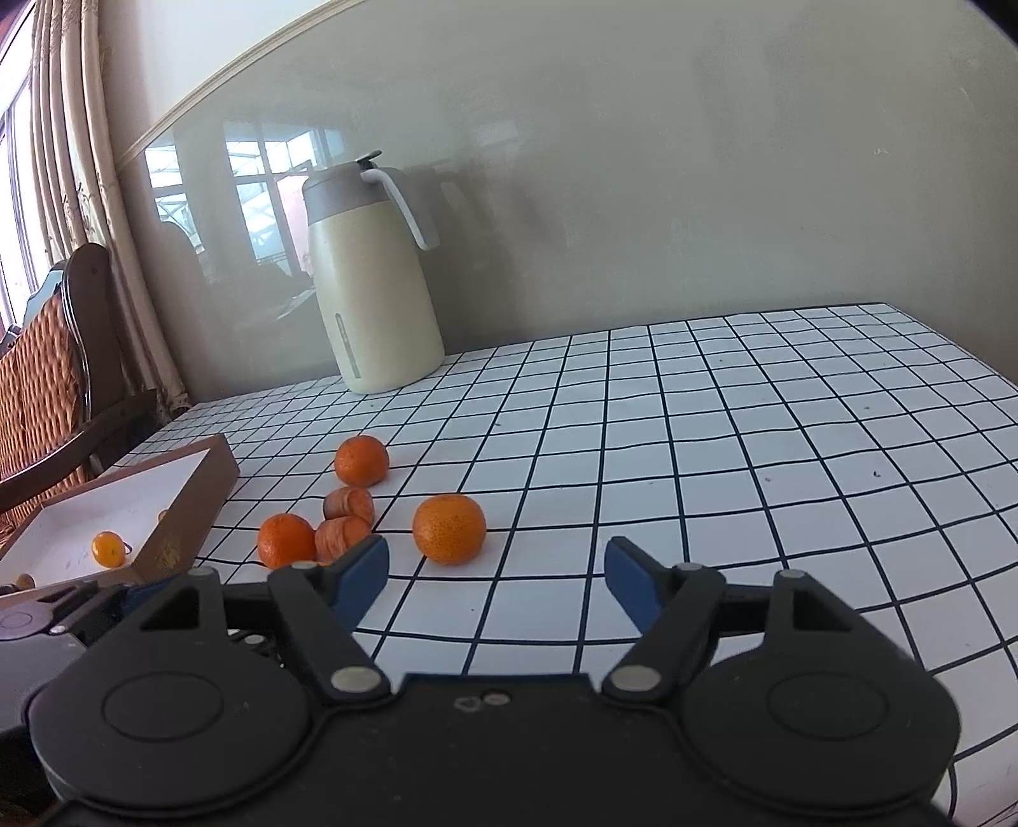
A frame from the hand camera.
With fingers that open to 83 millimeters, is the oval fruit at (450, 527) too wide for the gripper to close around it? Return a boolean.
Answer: False
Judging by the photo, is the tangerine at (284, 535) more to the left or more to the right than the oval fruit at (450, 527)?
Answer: left
